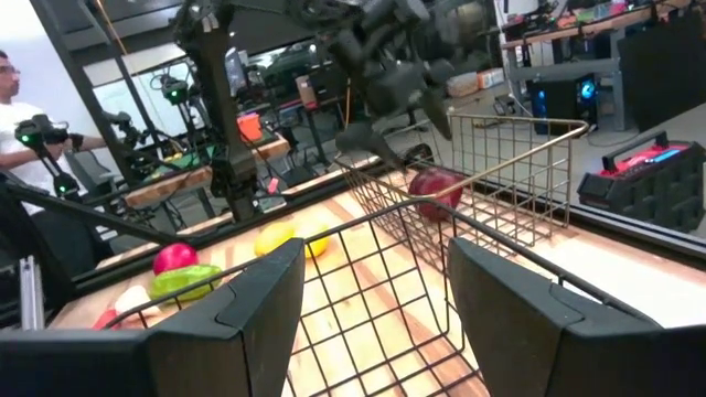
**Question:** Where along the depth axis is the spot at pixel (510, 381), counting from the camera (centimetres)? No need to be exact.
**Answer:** The camera depth at the spot at pixel (510, 381) is 8 centimeters.

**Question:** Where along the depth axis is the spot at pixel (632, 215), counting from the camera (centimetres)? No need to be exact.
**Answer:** The camera depth at the spot at pixel (632, 215) is 141 centimeters.

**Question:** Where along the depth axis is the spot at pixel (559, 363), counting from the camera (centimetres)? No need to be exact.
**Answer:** The camera depth at the spot at pixel (559, 363) is 6 centimeters.

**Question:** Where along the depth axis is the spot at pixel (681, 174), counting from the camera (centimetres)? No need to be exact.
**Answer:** The camera depth at the spot at pixel (681, 174) is 147 centimeters.

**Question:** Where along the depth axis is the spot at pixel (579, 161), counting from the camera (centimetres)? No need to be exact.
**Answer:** The camera depth at the spot at pixel (579, 161) is 255 centimeters.

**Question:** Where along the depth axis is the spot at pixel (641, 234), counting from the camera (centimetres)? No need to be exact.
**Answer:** The camera depth at the spot at pixel (641, 234) is 35 centimeters.

